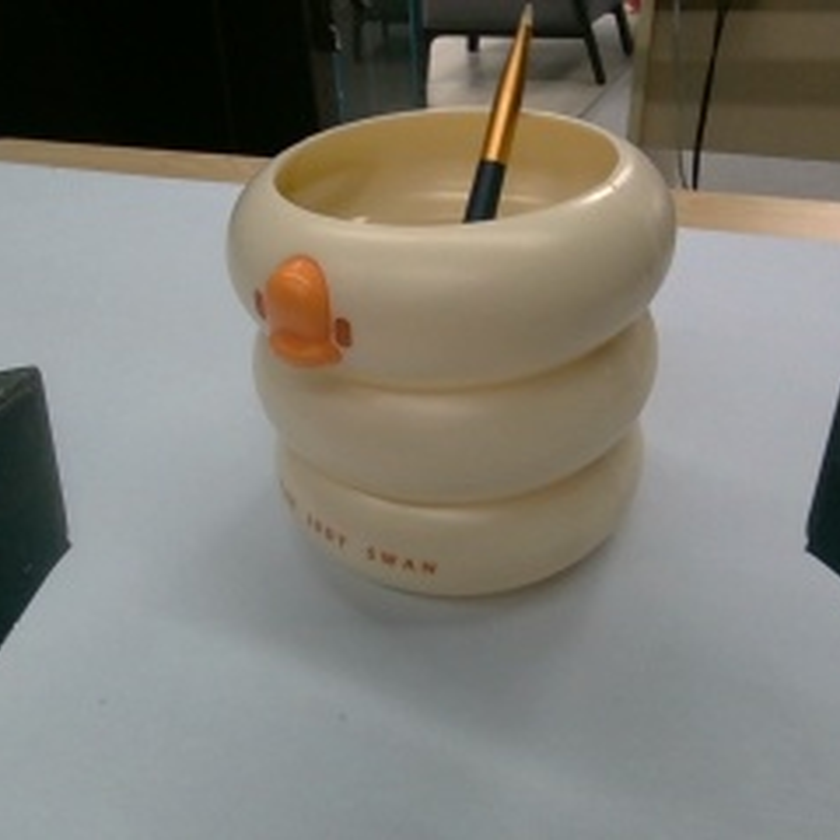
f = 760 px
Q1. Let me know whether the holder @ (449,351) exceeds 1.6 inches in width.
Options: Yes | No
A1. Yes

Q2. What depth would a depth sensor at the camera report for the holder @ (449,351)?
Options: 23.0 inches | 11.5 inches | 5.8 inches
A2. 5.8 inches

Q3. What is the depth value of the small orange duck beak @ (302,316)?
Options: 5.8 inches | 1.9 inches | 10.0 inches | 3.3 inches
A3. 5.8 inches

